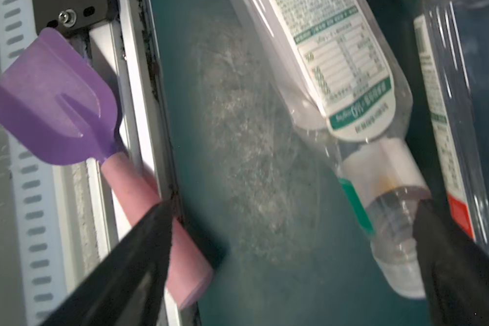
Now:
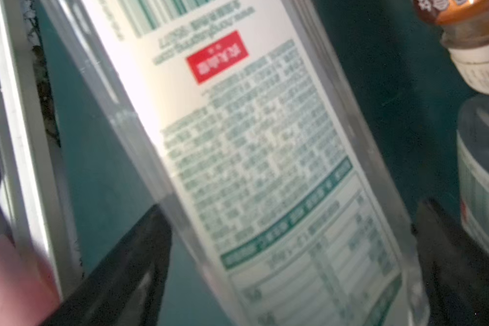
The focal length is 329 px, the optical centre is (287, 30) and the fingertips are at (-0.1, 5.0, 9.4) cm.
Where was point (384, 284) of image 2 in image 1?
[379, 76]
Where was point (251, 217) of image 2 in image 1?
[308, 19]
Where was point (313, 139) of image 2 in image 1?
out of view
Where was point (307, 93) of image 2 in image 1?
out of view
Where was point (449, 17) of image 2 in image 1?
out of view
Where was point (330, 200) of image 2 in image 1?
[347, 21]
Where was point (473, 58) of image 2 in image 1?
out of view
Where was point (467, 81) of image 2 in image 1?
out of view
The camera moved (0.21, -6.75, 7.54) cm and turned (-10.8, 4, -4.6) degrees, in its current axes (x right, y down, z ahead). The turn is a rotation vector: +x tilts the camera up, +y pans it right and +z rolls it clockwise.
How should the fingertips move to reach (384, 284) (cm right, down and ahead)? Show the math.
Match in image 1: (379, 76)
Lens distortion: small
Corrected for the turn = (379, 76) rotated by (10.8, -4, 4.6) degrees = (352, 20)
Disparity in y = 20 - 284 = -264 px
Pixels from centre = 20 - 30 = -10 px
Depth = (focal length * move down - pixels from centre * move ahead) / disparity = (329 * (-6.75) - (-10) * 7.54) / (-264) = (-2220.75 - (-75.4)) / (-264) = -2145.35 / (-264) = 8.1 cm
Right of the camera ~ 2.4 cm
Down from the camera ~ 5.9 cm
Offset = (right, down, depth) - fingertips = (2.4, 5.9, 8.1) - (-0.1, 5.0, 9.4) = (2.5, 0.9, -1.3) cm
If I closed now, would that point be between the fingertips? maybe
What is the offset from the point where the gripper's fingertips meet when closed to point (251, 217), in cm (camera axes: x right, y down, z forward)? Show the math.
Match in image 1: (308, 19)
Lens distortion: small
Corrected for the turn = (308, 19) rotated by (10.8, -4, 4.6) degrees = (289, -43)
Disparity in y = -43 - 217 = -260 px
Pixels from centre = -43 - 30 = -73 px
Depth = (focal length * move down - pixels from centre * move ahead) / disparity = (329 * (-6.75) - (-73) * 7.54) / (-260) = (-2220.75 - (-550.42)) / (-260) = -1670.33 / (-260) = 6.4 cm
Right of the camera ~ -0.7 cm
Down from the camera ~ 3.4 cm
Offset = (right, down, depth) - fingertips = (-0.7, 3.4, 6.4) - (-0.1, 5.0, 9.4) = (-0.6, -1.6, -3.0) cm
If I closed now, would that point be between the fingertips? no
